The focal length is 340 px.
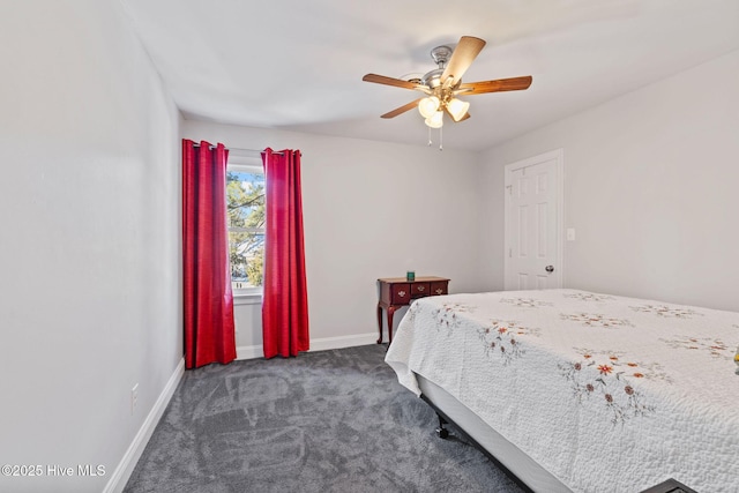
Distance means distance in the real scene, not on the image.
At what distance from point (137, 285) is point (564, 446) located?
2.07 metres

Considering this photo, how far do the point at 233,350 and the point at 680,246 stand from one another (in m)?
3.72

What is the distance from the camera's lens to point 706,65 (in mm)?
2223

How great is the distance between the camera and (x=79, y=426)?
1.17 m

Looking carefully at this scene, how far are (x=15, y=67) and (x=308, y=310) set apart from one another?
9.88 ft

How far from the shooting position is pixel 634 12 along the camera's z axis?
5.71 feet

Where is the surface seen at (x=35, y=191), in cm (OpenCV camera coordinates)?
(-94, -16, 96)

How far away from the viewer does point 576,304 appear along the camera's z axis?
83.4 inches

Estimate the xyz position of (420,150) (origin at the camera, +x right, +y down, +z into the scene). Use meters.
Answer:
(0.62, -1.16, 4.16)

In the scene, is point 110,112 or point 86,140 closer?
point 86,140

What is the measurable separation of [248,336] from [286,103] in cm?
226

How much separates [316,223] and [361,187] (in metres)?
0.67

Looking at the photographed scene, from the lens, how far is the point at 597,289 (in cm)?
294

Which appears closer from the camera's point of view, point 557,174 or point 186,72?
point 186,72

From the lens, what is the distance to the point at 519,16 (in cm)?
178

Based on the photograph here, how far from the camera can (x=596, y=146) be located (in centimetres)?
292

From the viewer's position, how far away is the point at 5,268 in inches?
33.0

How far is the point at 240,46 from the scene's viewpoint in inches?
81.0

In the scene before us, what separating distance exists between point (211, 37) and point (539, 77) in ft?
7.12

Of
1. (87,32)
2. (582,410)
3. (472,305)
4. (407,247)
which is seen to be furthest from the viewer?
(407,247)

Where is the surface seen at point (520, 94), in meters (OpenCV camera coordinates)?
(1.19, -1.21, 2.71)

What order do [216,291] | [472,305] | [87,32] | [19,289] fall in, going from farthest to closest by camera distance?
[216,291] > [472,305] > [87,32] > [19,289]

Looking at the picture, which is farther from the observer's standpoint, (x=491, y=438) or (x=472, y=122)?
(x=472, y=122)
